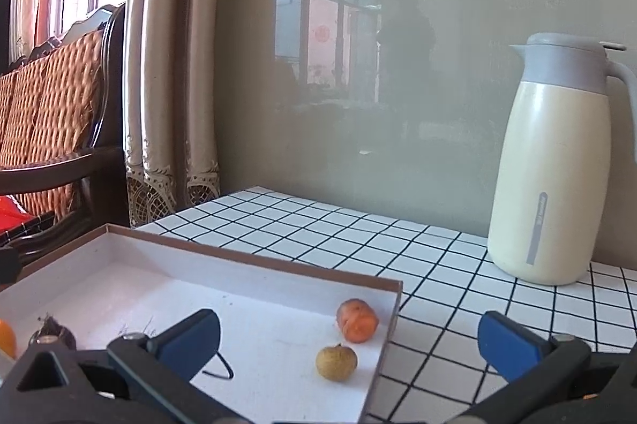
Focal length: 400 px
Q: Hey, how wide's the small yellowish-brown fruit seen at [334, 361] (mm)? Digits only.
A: 29
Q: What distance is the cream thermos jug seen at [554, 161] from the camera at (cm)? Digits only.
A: 36.8
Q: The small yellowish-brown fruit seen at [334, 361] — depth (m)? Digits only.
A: 0.265
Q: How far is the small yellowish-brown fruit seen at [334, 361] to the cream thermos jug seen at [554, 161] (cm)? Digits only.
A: 29.0
